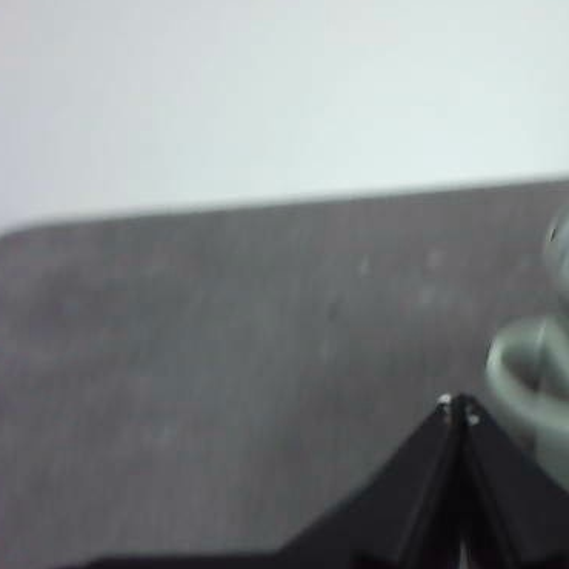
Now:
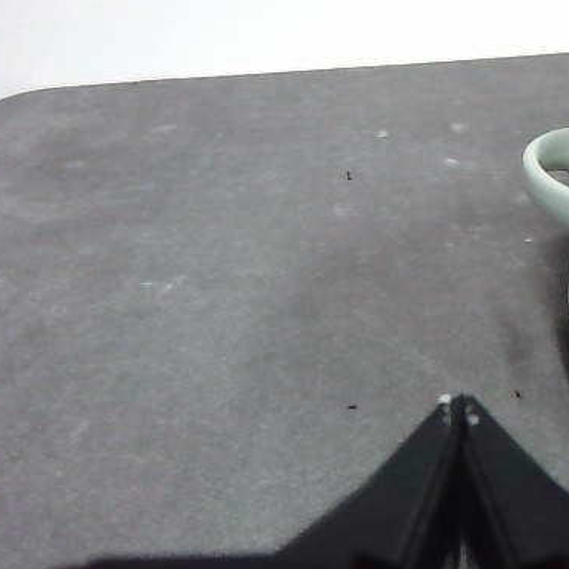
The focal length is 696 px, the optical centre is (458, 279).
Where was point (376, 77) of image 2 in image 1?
[357, 207]
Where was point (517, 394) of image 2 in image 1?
hidden
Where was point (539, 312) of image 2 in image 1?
hidden
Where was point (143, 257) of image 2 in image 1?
[141, 403]
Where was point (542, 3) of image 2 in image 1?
[509, 137]
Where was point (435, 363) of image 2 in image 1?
hidden
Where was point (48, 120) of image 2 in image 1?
[47, 255]
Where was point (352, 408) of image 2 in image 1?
hidden
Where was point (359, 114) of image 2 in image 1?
[342, 246]
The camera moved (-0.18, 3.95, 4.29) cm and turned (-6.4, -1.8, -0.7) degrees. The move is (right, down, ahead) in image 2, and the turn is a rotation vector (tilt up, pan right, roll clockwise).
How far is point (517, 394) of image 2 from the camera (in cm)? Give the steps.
In image 1: hidden, so can't triangulate
Depth by eye ≈ 31.0 cm
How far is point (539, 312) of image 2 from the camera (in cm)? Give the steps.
In image 1: hidden, so can't triangulate
Depth by eye ≈ 36.0 cm
